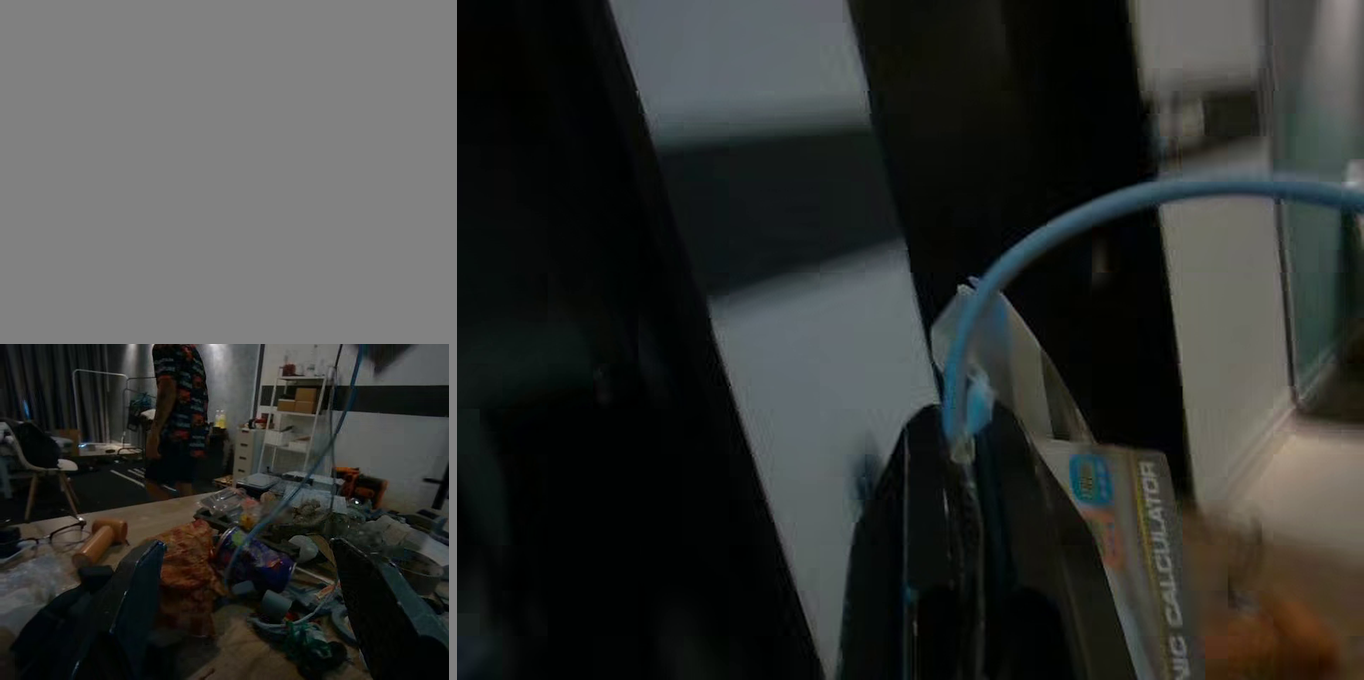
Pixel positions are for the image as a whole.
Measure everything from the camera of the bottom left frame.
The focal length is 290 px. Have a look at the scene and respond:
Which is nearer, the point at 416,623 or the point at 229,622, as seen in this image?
the point at 416,623

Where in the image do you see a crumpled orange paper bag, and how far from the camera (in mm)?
(184, 563), 322 mm

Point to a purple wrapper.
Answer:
(258,563)

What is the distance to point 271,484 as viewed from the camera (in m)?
0.794

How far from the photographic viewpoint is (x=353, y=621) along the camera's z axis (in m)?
0.089

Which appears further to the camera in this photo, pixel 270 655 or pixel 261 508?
pixel 261 508

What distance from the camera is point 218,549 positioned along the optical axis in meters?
0.374

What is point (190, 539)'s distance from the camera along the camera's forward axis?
1.149ft

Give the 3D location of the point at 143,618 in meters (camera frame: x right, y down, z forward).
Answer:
(-0.024, 0.031, 0.079)

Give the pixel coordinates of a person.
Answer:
[178, 413]

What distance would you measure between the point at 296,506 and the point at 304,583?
22.3 cm

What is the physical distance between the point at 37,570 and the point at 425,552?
0.614m

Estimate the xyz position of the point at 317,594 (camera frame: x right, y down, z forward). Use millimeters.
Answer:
(116, 116, 376)

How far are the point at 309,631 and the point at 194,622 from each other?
11.9cm

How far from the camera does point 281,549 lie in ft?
1.403

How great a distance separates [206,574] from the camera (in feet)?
1.043

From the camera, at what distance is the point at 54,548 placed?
427 mm

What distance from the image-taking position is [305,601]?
342mm

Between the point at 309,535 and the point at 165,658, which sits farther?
the point at 309,535

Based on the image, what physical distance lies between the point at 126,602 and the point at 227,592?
0.294 metres
